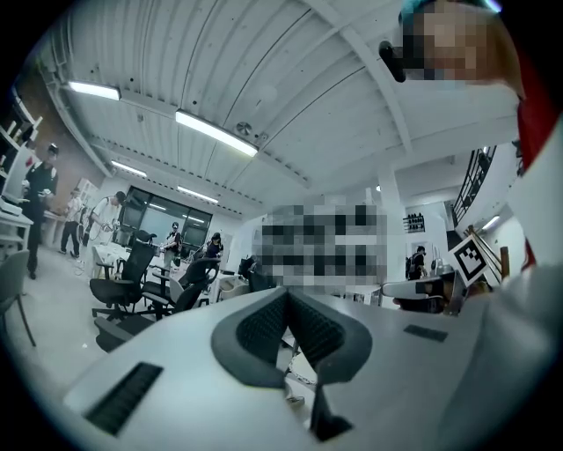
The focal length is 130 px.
For this photo, is point <298, 106> or point <348, 133> closer to the camera?
(A) point <348, 133>
(B) point <298, 106>
(B) point <298, 106>

How much farther from the viewer is point <259, 185> than point <258, 116>?
(A) 175 centimetres
(B) 98 centimetres
(A) 175 centimetres

Work out how far point <204, 173> is from the camera's viewpoint.
(A) 295 centimetres
(B) 523 centimetres
(A) 295 centimetres

Point <179, 155>: more than 370 centimetres from the lens or not?
(A) No
(B) Yes
(A) No

I'd like the distance from the camera to point <259, 191>.
(A) 948 centimetres
(B) 579 centimetres
(C) 354 centimetres
(D) 1551 centimetres
(C) 354 centimetres

Point <204, 173> to point <298, 106>, how far?
(A) 148 centimetres
(B) 274 centimetres
(C) 80 centimetres
(D) 508 centimetres
(B) 274 centimetres

